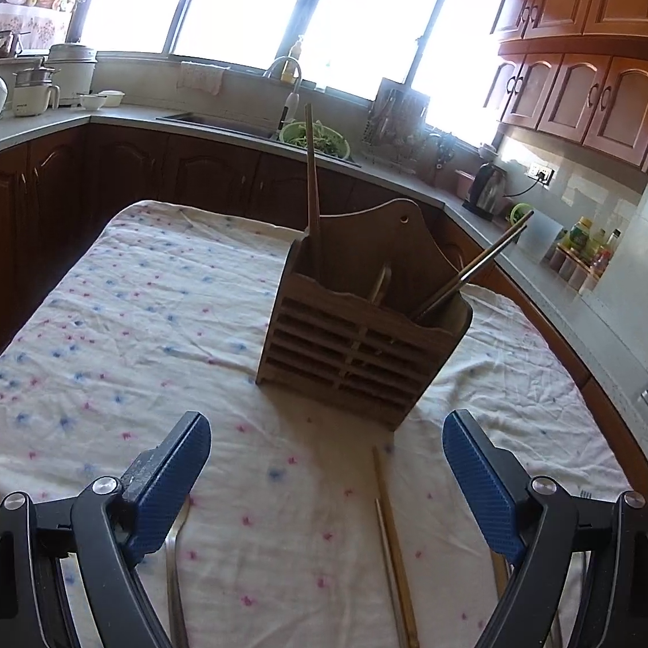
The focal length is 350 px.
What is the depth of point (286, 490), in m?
0.239
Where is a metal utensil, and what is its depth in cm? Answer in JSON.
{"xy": [174, 595], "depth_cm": 14.7}
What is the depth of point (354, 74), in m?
1.559
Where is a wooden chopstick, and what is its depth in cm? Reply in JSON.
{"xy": [311, 184], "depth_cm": 27.4}
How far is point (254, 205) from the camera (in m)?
1.253
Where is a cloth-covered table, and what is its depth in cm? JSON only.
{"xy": [111, 345], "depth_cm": 28.7}
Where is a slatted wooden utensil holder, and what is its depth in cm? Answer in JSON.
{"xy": [362, 340], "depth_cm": 27.5}
